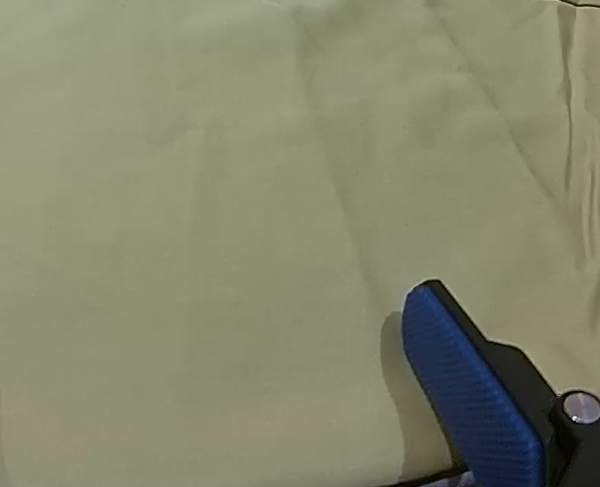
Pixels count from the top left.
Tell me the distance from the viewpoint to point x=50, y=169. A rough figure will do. Point x=50, y=169 sits about 5 in away.
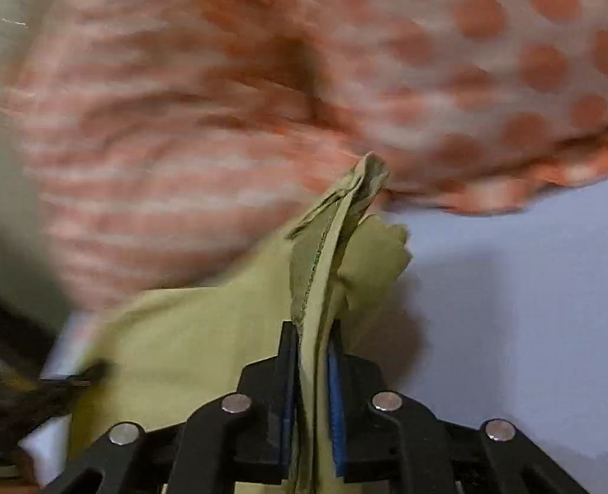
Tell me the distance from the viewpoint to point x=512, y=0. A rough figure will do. Point x=512, y=0 sits about 5 in away.
